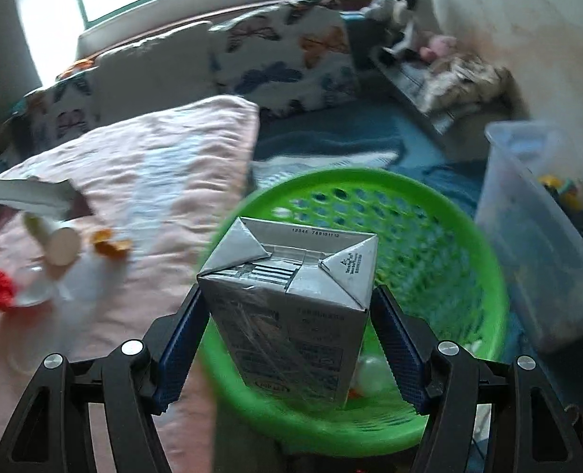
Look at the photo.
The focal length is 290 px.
Next: pixel (x=444, y=151) or pixel (x=403, y=276), which is closer to the camera?
A: pixel (x=444, y=151) B: pixel (x=403, y=276)
Answer: B
From the camera, how far is pixel (x=215, y=17)?
A: 23.3 in B: 47.9 in
Answer: B
What's the straight distance from pixel (x=444, y=151) over to pixel (x=403, y=276)?
A: 41.3 in B: 23.5 in
Answer: B
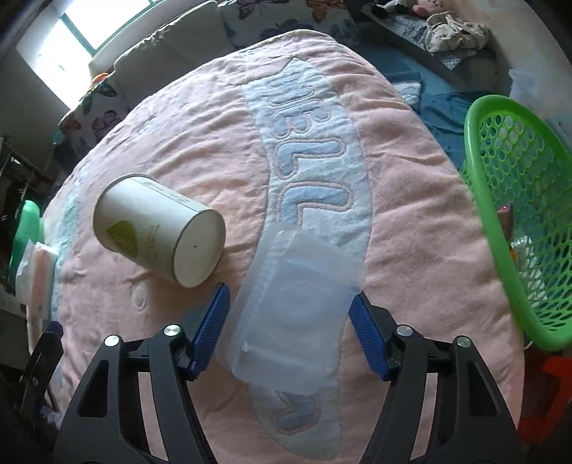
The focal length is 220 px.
Next: pixel (x=206, y=157) or pixel (x=326, y=354), which is closer to the camera?
A: pixel (x=326, y=354) B: pixel (x=206, y=157)
Answer: A
From the camera, how far is pixel (x=322, y=213)?
A: 8.2 in B: 5.7 in C: 16.9 in D: 11.8 in
Answer: B
What's the straight distance from pixel (x=322, y=213) over to pixel (x=129, y=95)?
A: 82.0 in B: 144.3 in C: 254.0 in D: 46.6 in
Answer: D
